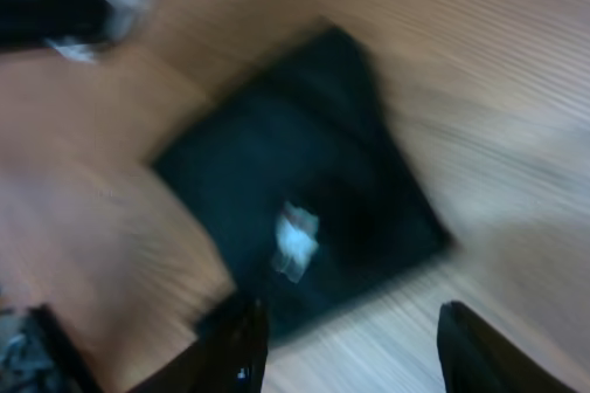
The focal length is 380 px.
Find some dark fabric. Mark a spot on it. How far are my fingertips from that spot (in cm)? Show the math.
Where the fingertips would meet: at (351, 320), depth ≈ 9.5 cm
Dark fabric: at (291, 145), depth ≈ 29.6 cm
Ahead = object depth - fingertip depth = 29.6 - 9.5 = 20.1 cm
Right of the fingertips ≈ -4.7 cm
Down from the fingertips ≈ -6.2 cm
Total distance = √(ahead² + right² + down²) = √(20.1² + (-4.7)² + (-6.2)²) = 21.6 cm
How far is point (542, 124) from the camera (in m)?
0.239
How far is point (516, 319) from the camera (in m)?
0.244
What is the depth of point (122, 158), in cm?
42.8
